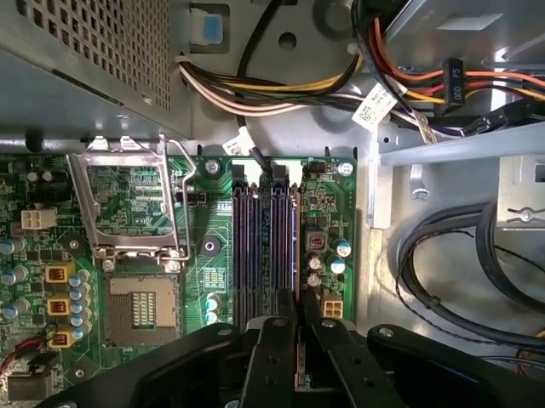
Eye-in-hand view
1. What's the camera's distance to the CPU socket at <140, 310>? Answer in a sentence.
The CPU socket at <140, 310> lies at roughly 18.7cm from the camera.
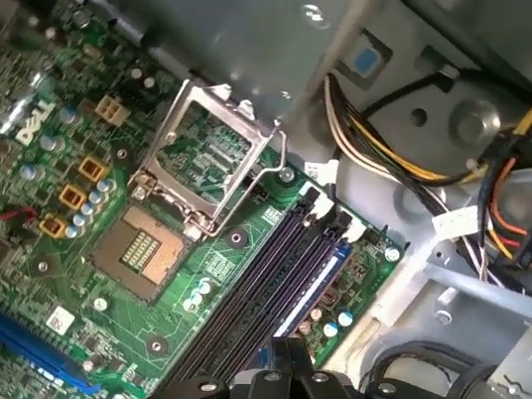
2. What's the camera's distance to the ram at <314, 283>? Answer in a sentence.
The ram at <314, 283> lies at roughly 19.4cm from the camera.
